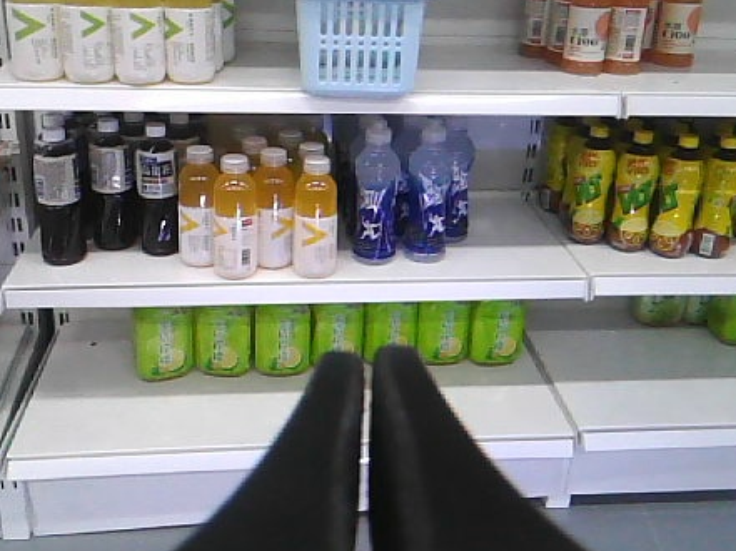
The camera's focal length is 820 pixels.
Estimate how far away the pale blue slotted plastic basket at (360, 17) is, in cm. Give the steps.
Actual size ≈ 16.6 cm
Edges: (295, 15), (423, 19)
Size in pixels = √((423 - 295)² + (19 - 15)²) = 128 px
Depth = focal length · actual size / size in pixels = 820 · 16.6 / 128 = 106.3 cm
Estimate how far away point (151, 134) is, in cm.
124.5
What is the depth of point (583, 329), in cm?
163.1
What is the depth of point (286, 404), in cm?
137.1
